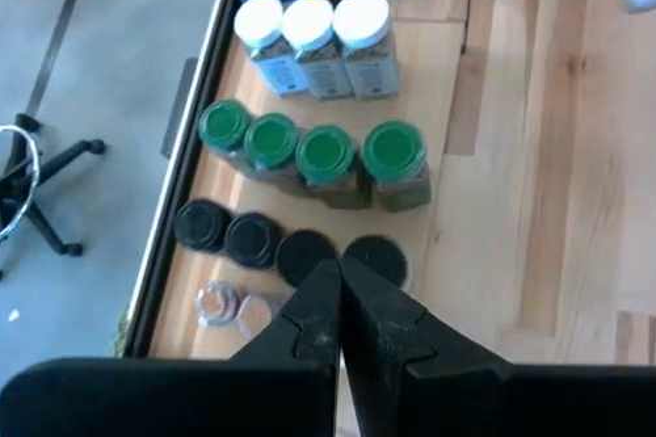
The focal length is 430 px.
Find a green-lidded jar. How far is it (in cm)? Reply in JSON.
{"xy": [392, 147], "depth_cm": 30.2}
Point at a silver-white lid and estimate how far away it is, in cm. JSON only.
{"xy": [361, 15], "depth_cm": 34.0}
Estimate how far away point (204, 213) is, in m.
0.338
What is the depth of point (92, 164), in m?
1.646
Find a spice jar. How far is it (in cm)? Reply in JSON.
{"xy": [308, 16], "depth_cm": 35.1}
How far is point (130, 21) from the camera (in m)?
1.791
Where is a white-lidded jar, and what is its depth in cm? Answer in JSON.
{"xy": [259, 17], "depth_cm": 36.8}
